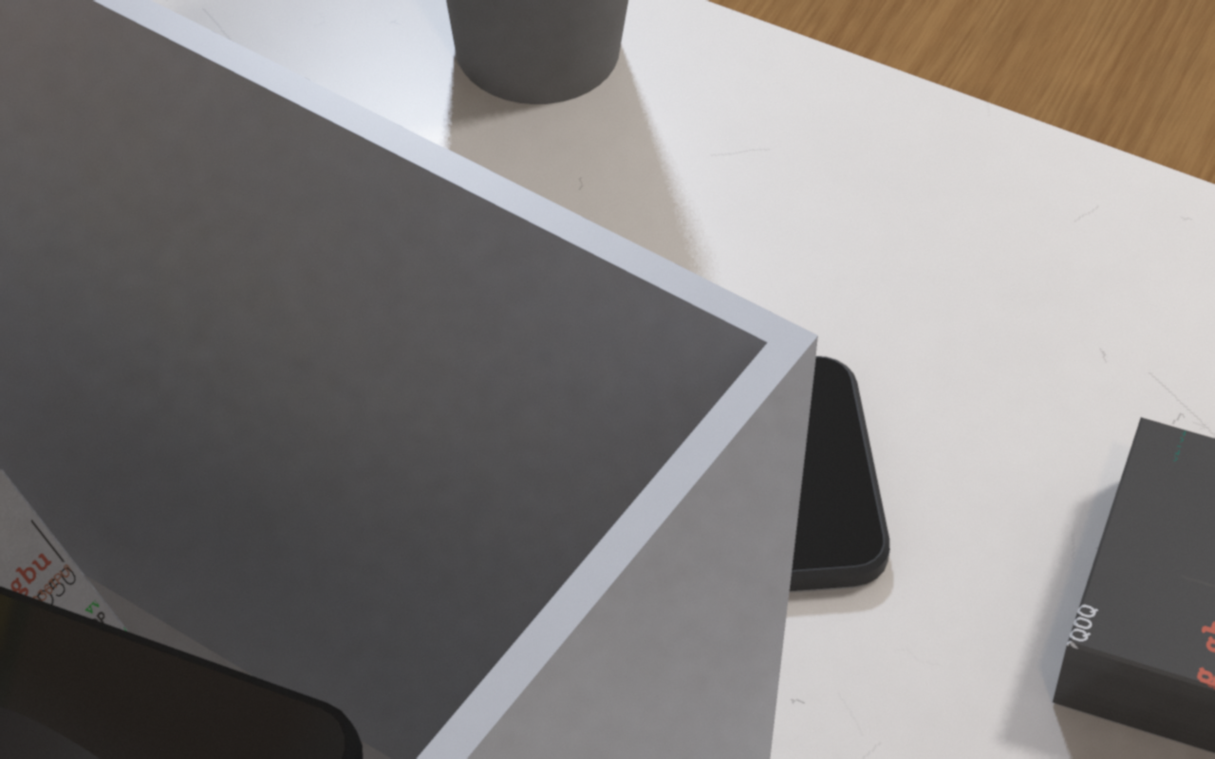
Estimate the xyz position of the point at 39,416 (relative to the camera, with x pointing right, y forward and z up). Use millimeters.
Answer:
(-136, 676, -9)

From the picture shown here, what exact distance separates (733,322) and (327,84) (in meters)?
0.374

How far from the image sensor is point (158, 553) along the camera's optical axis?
688 millimetres

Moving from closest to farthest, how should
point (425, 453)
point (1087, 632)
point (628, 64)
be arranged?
point (425, 453) → point (1087, 632) → point (628, 64)

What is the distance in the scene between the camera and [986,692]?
70.7 centimetres

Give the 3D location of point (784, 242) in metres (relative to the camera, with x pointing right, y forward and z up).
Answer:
(0.051, 0.804, 0.039)

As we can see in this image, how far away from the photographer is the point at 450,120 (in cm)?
83.3

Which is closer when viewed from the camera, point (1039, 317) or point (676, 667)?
point (676, 667)

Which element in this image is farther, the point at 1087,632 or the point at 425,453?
the point at 1087,632

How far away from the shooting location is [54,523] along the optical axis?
0.711 meters

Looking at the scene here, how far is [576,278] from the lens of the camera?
510 millimetres

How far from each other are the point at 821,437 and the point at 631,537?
0.291 metres

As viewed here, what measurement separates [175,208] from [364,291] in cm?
4.9

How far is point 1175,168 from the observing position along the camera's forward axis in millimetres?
1775

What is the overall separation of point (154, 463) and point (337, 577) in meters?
0.053

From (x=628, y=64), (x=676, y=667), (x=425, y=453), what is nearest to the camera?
(x=676, y=667)

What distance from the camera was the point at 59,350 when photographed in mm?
647

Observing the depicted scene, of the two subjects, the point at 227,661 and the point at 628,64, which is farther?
the point at 628,64

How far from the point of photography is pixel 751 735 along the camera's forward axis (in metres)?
0.573

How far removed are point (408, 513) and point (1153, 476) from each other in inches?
8.47

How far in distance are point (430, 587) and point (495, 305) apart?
10.8 cm

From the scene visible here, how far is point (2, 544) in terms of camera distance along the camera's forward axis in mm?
601

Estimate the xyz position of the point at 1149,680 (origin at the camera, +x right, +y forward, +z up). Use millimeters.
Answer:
(132, 683, -73)
